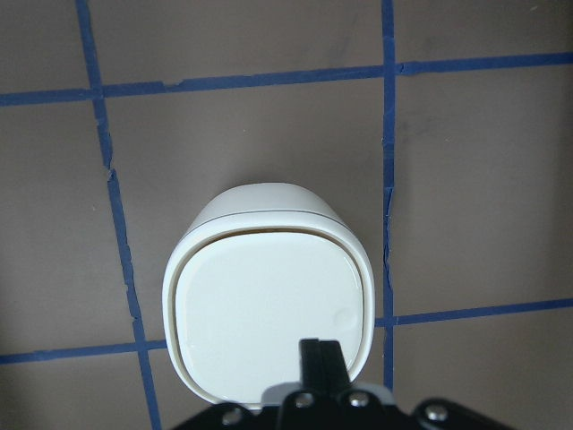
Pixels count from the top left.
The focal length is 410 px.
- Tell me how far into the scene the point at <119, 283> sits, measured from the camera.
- approximately 38 cm
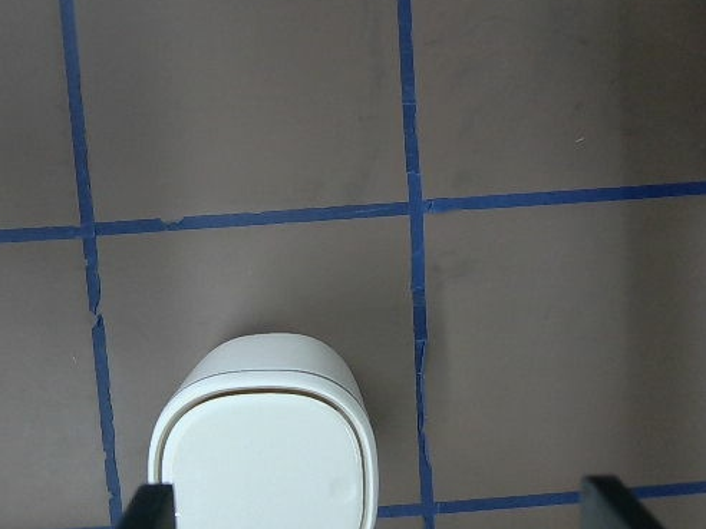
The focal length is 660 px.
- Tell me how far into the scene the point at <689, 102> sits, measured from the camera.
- approximately 50 cm
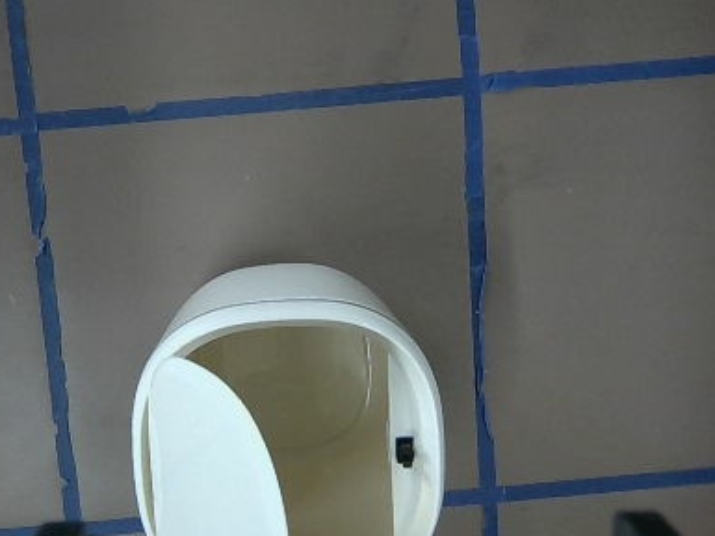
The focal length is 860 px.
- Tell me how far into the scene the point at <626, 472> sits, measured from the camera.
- approximately 53 cm
